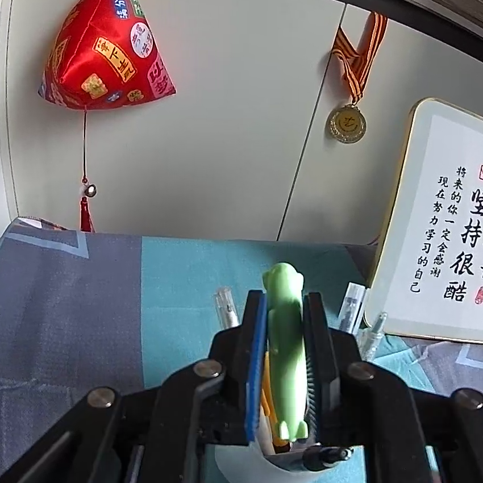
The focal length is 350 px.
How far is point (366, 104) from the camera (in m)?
0.574
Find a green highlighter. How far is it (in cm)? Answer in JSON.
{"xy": [282, 283], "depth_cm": 12.7}
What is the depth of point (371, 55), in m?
0.515
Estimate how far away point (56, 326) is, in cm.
23.5
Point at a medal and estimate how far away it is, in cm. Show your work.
Pixel: (345, 124)
Opposite edges: (328, 130), (364, 119)
Size in the image = √((364 − 328)² + (130 − 119)²) = 38 px
Actual size ≈ 6.4 cm
Distance from the camera = focal length × actual size ÷ size in the image = 350 × 6.4 ÷ 38 = 58.9 cm
